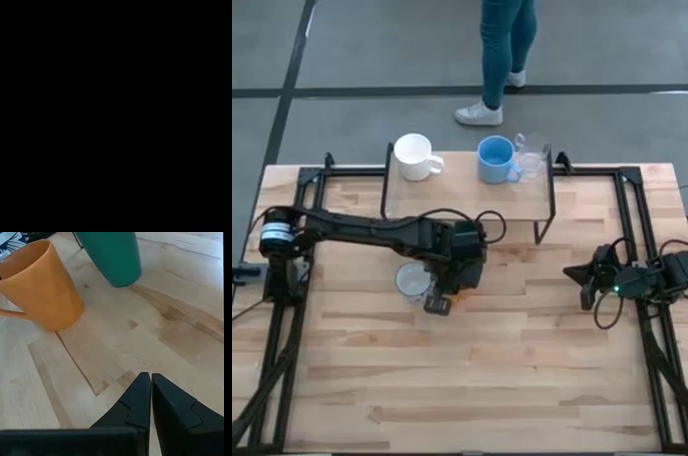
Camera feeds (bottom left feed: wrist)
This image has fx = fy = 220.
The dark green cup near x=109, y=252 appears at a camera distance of 28.3 cm.
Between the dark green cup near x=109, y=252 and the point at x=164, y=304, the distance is 9.8 cm.
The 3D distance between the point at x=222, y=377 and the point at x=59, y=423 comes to 16.2 cm.
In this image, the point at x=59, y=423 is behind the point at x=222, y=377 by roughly 4.3 cm.
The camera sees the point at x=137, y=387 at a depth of 8.6 cm.
